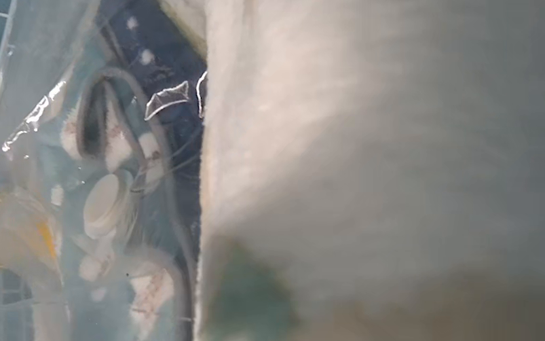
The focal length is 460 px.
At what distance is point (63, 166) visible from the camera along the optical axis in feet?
1.16

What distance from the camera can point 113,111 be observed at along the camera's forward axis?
32.8 cm

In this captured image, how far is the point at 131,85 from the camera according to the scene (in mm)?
315

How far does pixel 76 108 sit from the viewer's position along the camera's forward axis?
1.138ft

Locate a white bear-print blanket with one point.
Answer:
[494,110]

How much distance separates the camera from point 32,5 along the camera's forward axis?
22.88 inches

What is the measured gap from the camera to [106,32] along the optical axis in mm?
337
